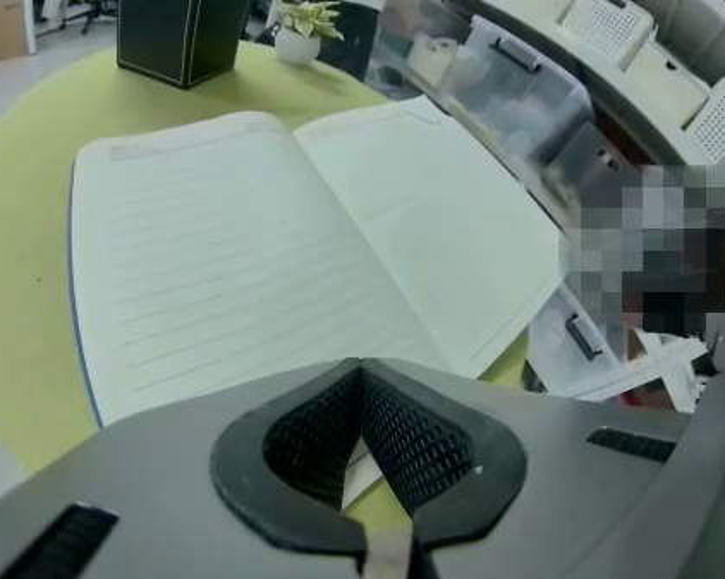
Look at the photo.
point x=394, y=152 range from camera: 7 inches
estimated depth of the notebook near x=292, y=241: 5 inches
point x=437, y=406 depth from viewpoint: 3 inches
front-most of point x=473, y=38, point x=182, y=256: point x=182, y=256
